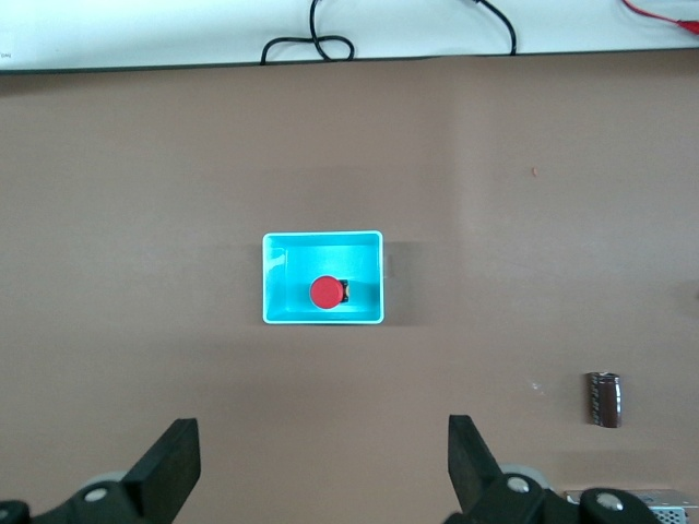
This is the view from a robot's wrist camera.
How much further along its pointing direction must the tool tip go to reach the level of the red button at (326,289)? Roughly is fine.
13 in

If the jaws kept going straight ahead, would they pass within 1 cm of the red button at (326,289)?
no

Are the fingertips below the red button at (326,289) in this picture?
yes

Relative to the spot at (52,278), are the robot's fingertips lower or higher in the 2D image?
lower

